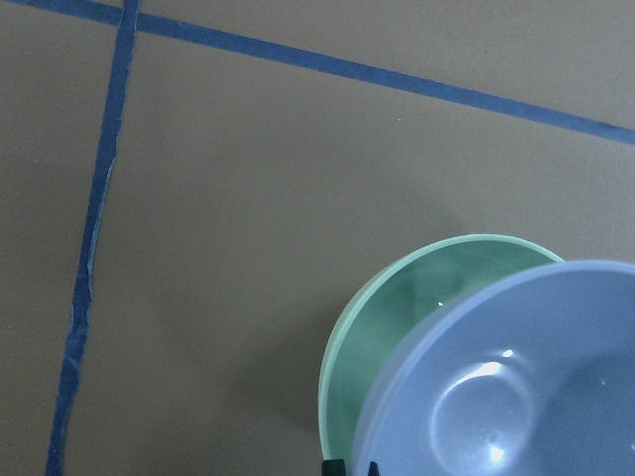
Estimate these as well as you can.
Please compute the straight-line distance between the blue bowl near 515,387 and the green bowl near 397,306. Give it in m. Roughly 0.069 m in a straight line.
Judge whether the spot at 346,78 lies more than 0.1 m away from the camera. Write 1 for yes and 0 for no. 1
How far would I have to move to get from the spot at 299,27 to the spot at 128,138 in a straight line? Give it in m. It comes to 0.112 m.
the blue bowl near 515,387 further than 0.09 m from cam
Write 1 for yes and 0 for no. 1
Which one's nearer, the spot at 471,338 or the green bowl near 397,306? The spot at 471,338 is closest.
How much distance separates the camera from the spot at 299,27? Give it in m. Its depth is about 0.260 m.
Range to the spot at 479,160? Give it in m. About 0.281 m.
